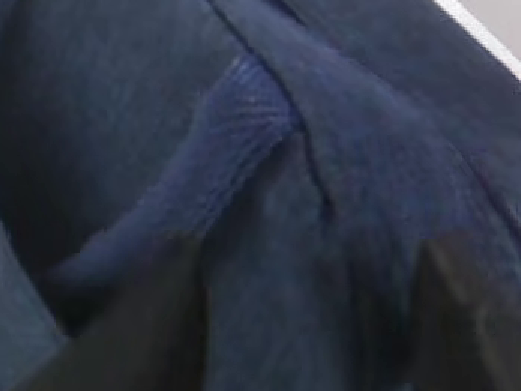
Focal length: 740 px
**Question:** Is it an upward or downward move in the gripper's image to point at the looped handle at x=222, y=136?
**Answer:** It has to go up to point at the looped handle at x=222, y=136.

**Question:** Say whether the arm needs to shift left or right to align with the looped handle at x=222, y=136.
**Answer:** Left, no doubt.

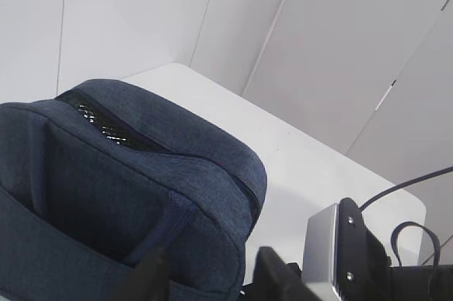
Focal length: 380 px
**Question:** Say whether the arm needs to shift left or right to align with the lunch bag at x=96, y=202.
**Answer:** Left, no doubt.

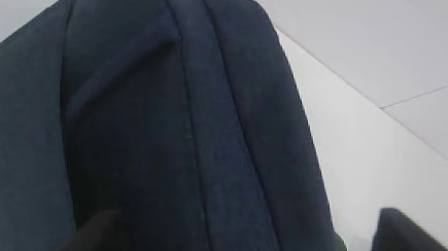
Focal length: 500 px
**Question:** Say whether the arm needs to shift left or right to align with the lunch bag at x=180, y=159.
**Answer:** Left, no doubt.

